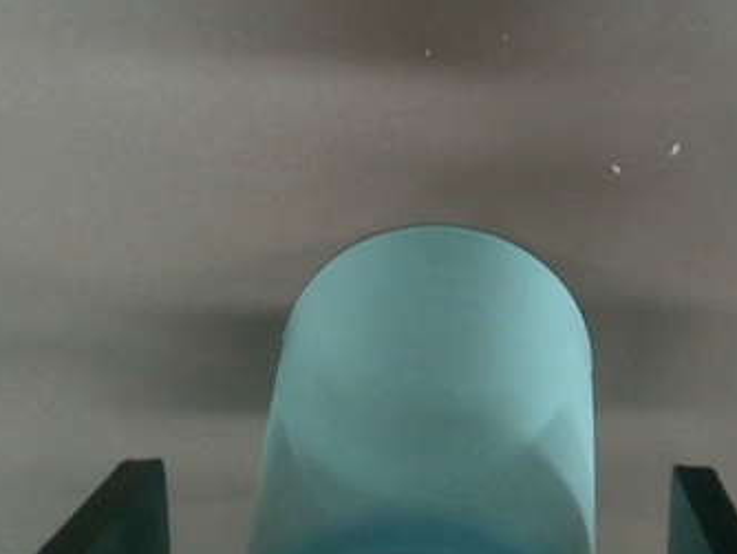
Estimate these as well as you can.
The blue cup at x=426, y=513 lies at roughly 119 mm from the camera.
